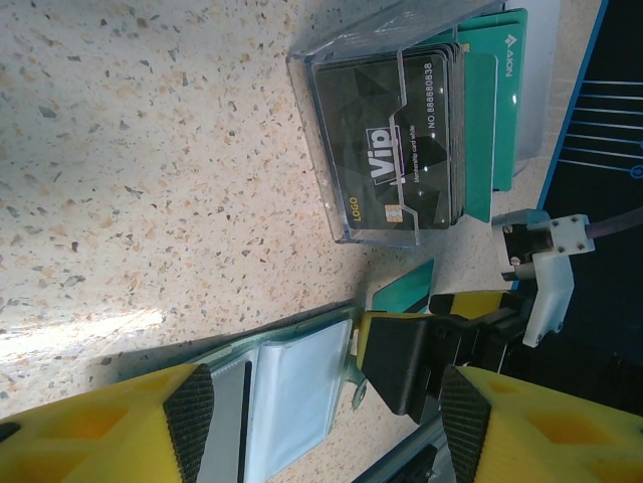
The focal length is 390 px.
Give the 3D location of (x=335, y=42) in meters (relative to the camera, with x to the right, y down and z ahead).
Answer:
(0.006, -0.088, 0.173)

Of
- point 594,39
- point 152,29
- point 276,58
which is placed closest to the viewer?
point 152,29

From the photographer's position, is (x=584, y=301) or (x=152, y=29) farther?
(x=584, y=301)

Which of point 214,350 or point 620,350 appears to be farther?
point 620,350

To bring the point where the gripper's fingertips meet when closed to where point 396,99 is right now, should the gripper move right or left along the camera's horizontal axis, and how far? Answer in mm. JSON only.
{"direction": "right", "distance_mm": 30}

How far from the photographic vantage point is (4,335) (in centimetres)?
12.1

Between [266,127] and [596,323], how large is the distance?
0.594 metres

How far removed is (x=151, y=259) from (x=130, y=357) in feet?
0.136

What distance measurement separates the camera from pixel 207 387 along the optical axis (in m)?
0.090

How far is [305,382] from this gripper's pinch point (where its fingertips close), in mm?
149

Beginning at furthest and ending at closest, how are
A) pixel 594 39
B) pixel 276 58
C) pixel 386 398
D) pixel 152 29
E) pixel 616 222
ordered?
pixel 594 39, pixel 386 398, pixel 616 222, pixel 276 58, pixel 152 29

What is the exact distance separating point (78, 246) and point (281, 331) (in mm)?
113

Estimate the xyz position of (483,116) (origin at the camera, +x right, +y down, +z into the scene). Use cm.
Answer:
(7.2, -5.5, 17.2)

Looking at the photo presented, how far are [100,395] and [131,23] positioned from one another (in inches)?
4.35

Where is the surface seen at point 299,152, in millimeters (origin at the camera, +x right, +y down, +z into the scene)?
(-10, -43, 189)

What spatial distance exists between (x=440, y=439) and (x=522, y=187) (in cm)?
33.5

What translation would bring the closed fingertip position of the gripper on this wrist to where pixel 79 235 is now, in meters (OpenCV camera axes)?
(-0.081, -0.036, 0.036)

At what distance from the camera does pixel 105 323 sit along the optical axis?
144mm

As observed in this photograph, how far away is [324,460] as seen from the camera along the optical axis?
0.300 meters

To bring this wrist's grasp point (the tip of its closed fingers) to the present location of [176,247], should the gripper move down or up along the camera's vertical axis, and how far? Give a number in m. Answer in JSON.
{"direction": "up", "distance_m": 0.032}

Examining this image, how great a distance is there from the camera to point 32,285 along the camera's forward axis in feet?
0.403

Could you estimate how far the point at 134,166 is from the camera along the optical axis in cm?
13.5

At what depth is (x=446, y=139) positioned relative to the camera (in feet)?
0.554

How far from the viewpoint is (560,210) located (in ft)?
1.901

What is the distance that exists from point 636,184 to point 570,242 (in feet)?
1.417

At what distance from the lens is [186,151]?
0.483 ft

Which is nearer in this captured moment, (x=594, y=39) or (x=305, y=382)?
(x=305, y=382)
